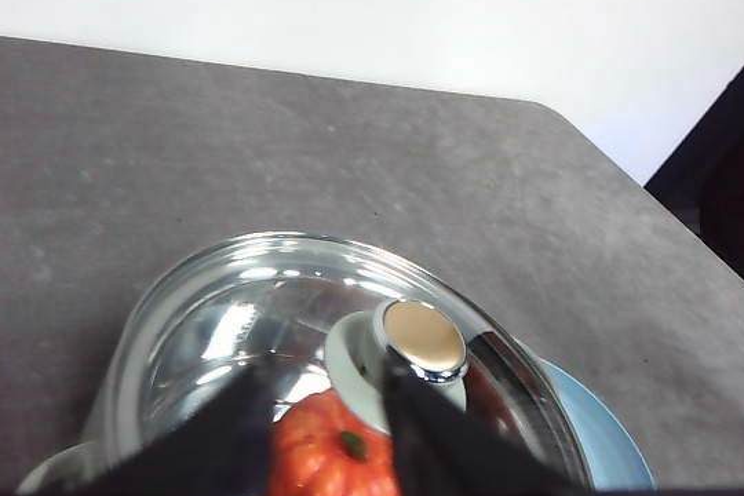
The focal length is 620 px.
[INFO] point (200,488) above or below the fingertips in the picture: below
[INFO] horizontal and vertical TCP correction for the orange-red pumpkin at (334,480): 0.2 centimeters right, 14.1 centimeters down
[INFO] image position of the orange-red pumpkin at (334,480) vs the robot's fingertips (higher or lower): lower
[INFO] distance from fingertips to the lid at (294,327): 25.1 centimeters
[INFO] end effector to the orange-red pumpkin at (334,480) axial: 13.0 centimeters
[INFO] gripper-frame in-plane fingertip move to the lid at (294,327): 2.2 centimeters left, 10.8 centimeters down
